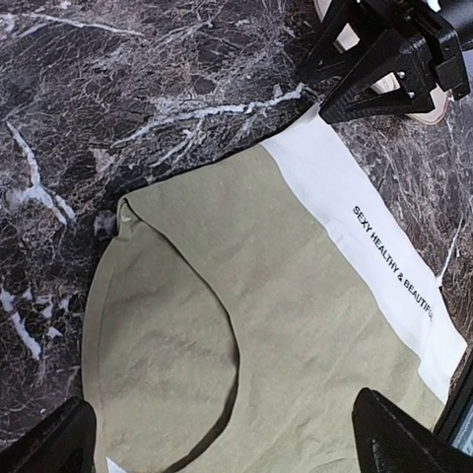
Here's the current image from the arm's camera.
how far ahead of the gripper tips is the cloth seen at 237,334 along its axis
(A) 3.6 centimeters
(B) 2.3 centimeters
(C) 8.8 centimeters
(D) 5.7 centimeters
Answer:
C
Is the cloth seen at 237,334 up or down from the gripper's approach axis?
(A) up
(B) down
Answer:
B
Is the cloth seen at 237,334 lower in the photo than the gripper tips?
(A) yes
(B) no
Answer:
B
